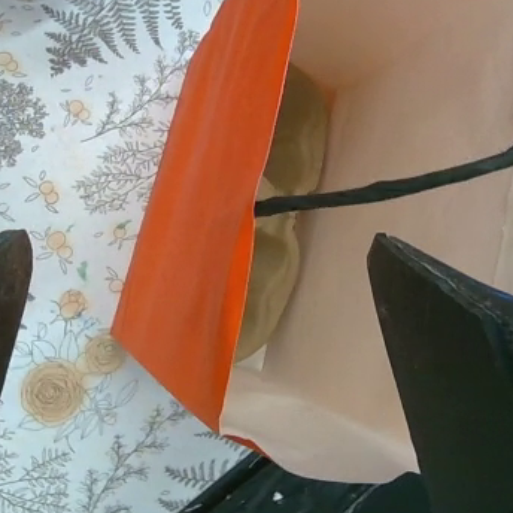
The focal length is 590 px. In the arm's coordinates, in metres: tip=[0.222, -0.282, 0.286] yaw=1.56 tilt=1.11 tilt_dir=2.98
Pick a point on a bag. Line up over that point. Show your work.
Bag: pixel (445, 70)
Spot straight below the gripper: (97, 282)
Offset right in the picture ~ 0.154 m
Offset up in the picture ~ 0.102 m
Picture right, in the arm's axes = (cos(yaw), sin(yaw)) = (cos(1.56), sin(1.56)) = (0.011, 1.000)
Picture up, in the arm's axes = (-sin(yaw), cos(yaw)) = (-1.000, 0.011)
Move = offset right * picture right + offset up * picture up = 0.154 * (0.011, 1.000) + 0.102 * (-1.000, 0.011) = (-0.100, 0.155) m
Goal = tip + move = (0.222, -0.282) + (-0.100, 0.155) = (0.122, -0.127) m
Length of the move = sqrt((-0.100)**2 + 0.155**2) = 0.184 m
Lined up before the move (within 0.02 m)? 0.184 >= 0.02, so no
